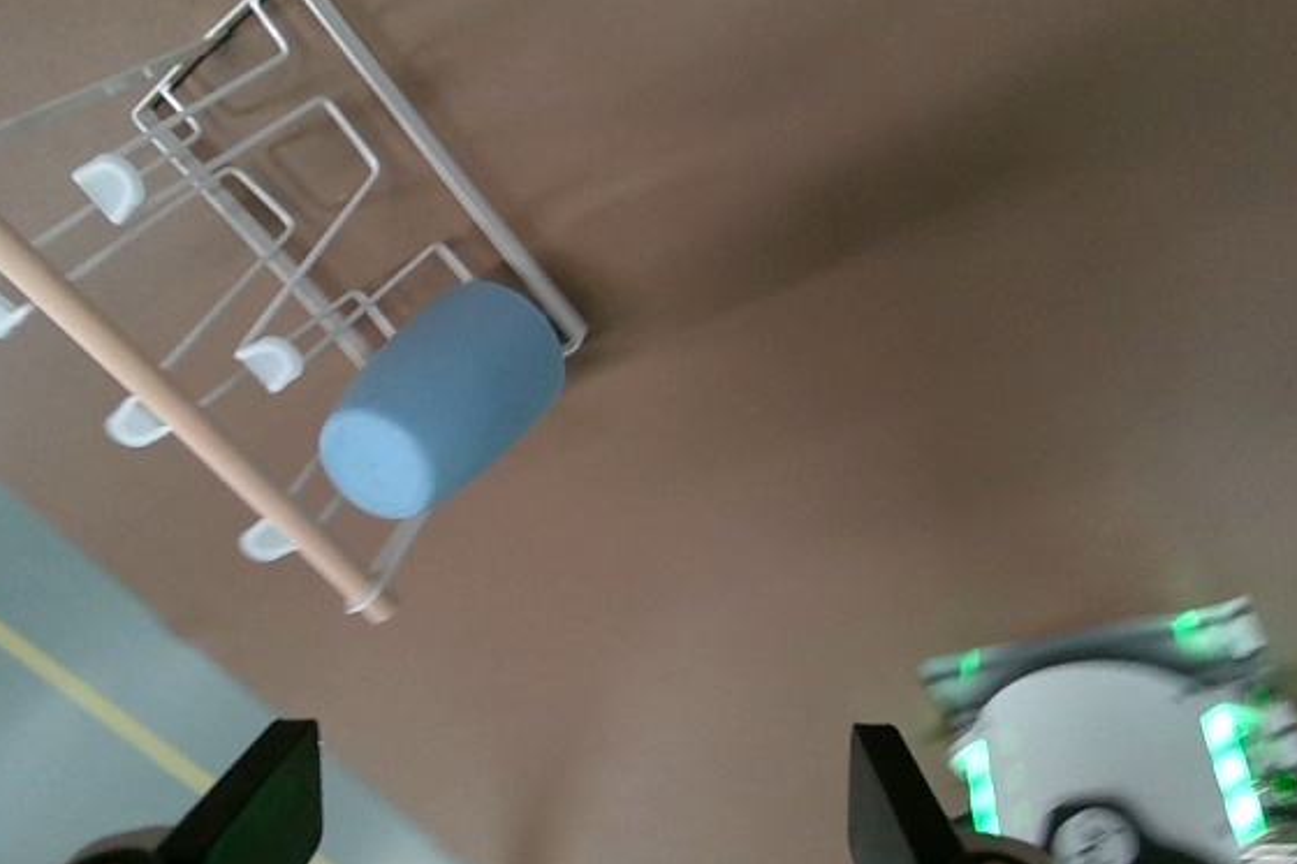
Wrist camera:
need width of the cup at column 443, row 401 2.8 in.
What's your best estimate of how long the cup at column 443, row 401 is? 5.1 in.
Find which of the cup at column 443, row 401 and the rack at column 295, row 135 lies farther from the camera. The rack.
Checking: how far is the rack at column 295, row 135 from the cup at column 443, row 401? 7.1 in.
